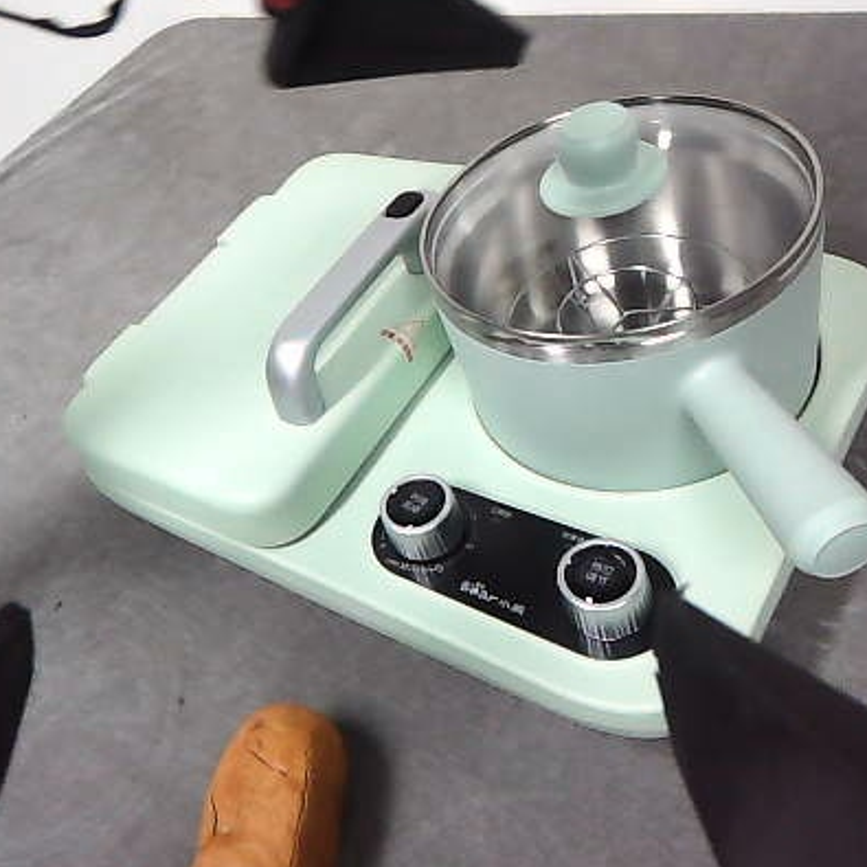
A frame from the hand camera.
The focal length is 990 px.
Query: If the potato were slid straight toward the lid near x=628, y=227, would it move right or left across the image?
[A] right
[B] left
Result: A
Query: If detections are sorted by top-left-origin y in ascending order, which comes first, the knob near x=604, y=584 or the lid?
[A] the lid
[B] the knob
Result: A
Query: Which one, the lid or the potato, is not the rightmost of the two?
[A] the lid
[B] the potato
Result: B
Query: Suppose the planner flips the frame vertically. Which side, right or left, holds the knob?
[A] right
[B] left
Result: A
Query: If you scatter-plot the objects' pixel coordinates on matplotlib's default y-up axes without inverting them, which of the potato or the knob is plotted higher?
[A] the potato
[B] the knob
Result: A
